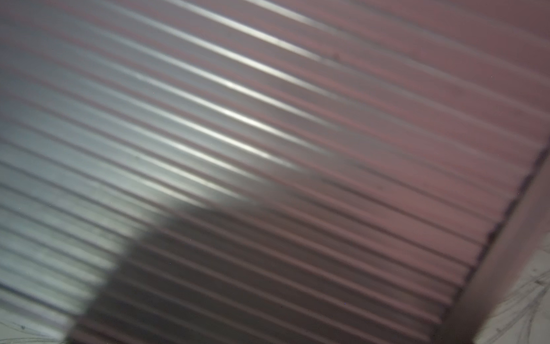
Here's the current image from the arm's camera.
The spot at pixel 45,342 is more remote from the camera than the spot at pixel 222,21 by 54 millimetres.
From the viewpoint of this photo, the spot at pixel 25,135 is 120 millimetres away.
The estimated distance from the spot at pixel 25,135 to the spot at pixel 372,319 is 218 millimetres.
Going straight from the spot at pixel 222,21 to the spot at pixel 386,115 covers 88 millimetres.
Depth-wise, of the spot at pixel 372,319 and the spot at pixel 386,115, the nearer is the spot at pixel 386,115.
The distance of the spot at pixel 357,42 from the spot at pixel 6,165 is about 201 millimetres.
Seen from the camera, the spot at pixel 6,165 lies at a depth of 125 millimetres.
